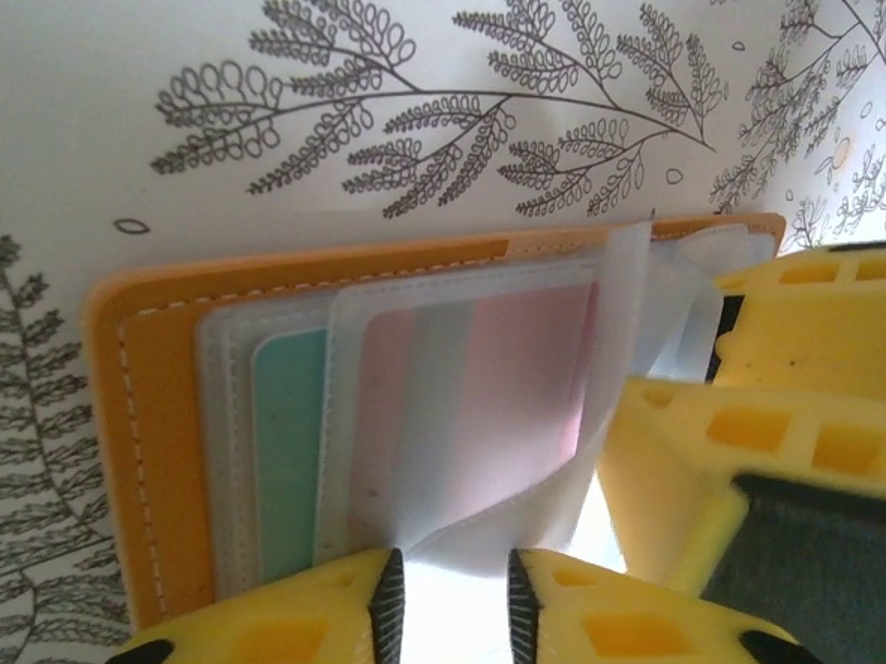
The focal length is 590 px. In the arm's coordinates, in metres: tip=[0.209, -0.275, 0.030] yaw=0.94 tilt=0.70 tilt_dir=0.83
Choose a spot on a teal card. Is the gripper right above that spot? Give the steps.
Teal card: at (291, 360)
Spot straight below the gripper: (424, 544)
Offset right in the image ≈ -0.017 m
Offset up in the image ≈ 0.042 m
Image right, in the arm's axes = (cos(yaw), sin(yaw)) = (cos(0.94), sin(0.94)) = (0.590, 0.808)
Image up, in the arm's axes = (-sin(yaw), cos(yaw)) = (-0.808, 0.590)
Move = offset right × image right + offset up × image up = -0.017 × (0.590, 0.808) + 0.042 × (-0.808, 0.590) = (-0.044, 0.011) m
Goal = tip + move = (0.209, -0.275) + (-0.044, 0.011) = (0.165, -0.264) m
Distance to move = √((-0.044)² + 0.011²) = 0.045 m
Lined up (within 0.02 m)? 0.045 ≥ 0.02, so no
